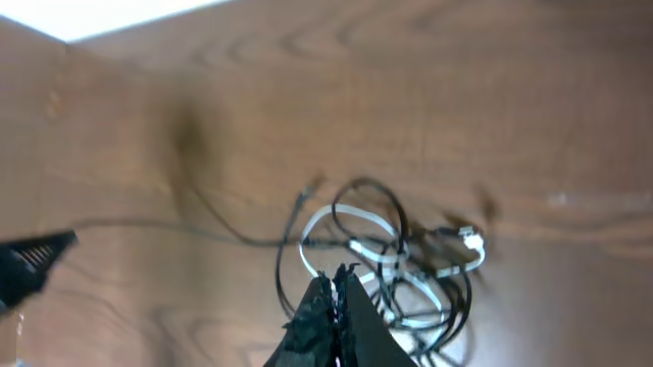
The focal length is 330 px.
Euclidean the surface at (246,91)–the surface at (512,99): 37.8 cm
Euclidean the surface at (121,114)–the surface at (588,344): 83.6 cm
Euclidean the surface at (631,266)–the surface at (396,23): 35.6 cm
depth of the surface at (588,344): 30.2 cm
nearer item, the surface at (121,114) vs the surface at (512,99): the surface at (512,99)
